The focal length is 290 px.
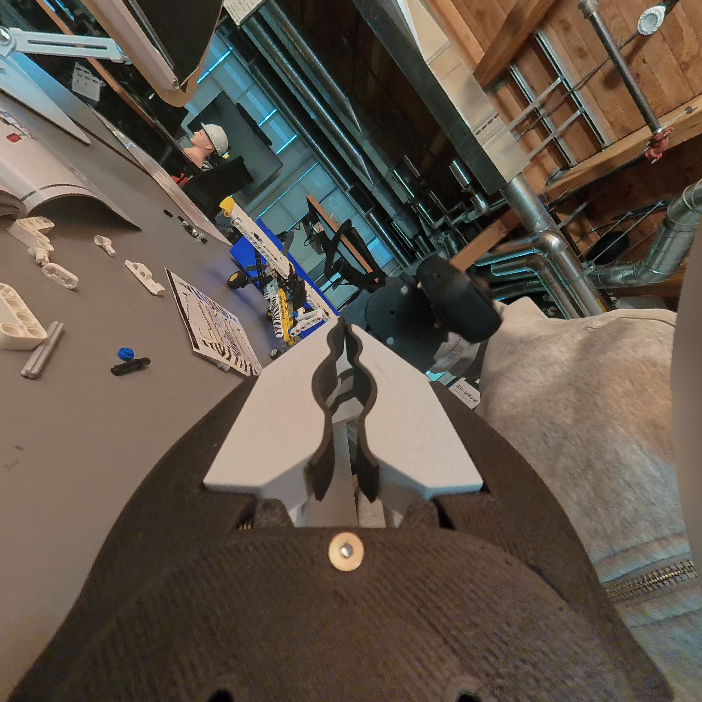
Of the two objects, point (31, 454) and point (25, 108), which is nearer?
point (31, 454)

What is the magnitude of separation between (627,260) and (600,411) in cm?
375.0

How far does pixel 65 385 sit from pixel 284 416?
0.112 metres

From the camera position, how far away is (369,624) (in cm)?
4.2

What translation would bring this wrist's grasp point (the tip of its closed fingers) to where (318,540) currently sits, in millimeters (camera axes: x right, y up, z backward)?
(-6, -48, 101)

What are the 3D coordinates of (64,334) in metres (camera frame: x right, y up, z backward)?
(-0.140, 0.008, -0.144)

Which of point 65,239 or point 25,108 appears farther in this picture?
point 25,108

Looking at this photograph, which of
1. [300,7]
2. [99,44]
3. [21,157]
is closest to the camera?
[21,157]

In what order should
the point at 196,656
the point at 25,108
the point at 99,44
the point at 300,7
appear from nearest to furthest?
the point at 196,656
the point at 25,108
the point at 99,44
the point at 300,7

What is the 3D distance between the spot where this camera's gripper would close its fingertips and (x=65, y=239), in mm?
208

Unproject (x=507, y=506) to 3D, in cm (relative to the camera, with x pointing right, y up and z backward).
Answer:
(3.2, -3.2, -6.1)

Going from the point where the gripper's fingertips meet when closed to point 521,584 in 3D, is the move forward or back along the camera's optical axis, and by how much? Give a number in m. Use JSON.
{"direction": "back", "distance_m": 0.106}

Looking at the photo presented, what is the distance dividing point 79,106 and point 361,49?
15.175 feet

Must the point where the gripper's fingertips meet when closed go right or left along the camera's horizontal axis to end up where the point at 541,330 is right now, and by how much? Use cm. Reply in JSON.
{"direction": "right", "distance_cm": 20.6}

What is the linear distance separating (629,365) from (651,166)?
341.4 centimetres

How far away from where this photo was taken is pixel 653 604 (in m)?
0.172

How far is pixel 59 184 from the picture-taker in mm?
184

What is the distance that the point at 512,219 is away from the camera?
121.50 inches

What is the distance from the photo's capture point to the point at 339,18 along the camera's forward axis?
3608 mm

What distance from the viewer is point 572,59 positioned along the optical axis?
2.314 metres

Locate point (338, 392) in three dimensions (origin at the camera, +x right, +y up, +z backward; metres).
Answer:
(-0.011, -0.036, -0.260)

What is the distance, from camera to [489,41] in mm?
2716

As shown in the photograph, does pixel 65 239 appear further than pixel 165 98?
No

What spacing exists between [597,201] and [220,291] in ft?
12.723

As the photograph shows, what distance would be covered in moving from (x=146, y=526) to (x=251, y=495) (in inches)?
0.76

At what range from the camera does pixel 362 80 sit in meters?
4.072

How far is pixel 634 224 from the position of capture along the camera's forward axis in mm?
2605
